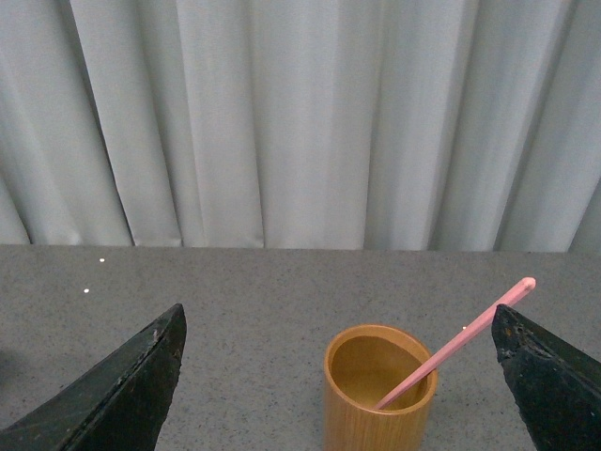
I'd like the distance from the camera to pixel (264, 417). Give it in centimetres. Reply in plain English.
It's about 37.1 cm away.
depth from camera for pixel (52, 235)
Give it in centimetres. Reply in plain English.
About 64.7 cm from the camera.
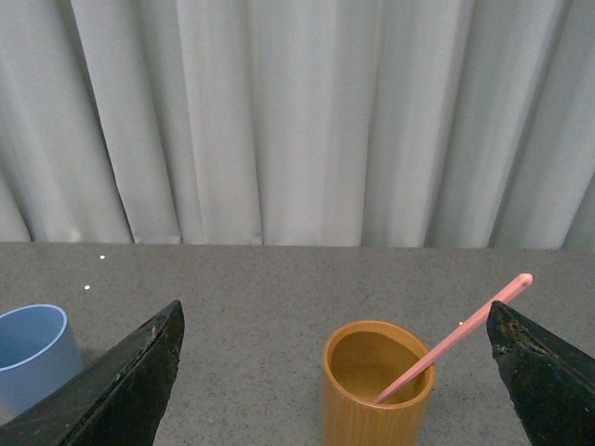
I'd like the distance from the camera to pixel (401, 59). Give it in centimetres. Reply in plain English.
It's about 51.8 cm away.
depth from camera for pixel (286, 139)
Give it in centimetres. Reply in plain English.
About 55.9 cm from the camera.
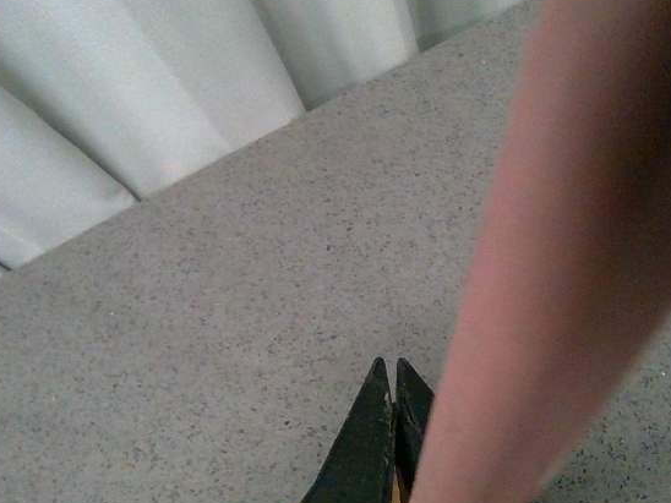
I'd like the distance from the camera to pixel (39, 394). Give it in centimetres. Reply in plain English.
It's about 35.8 cm away.
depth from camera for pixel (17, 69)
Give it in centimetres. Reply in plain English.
About 33.5 cm from the camera.
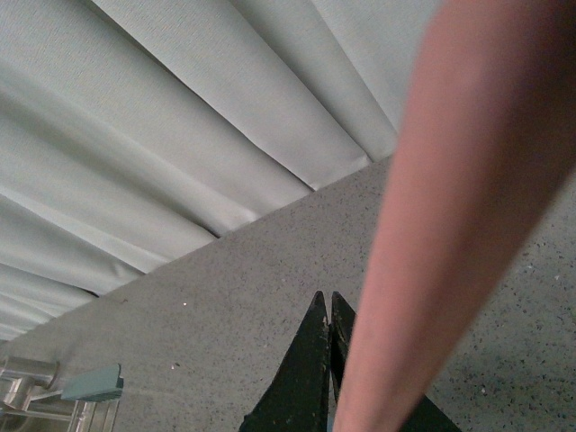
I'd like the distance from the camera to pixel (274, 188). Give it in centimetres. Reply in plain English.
It's about 44.4 cm away.
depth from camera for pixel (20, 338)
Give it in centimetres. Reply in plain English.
About 94.2 cm from the camera.
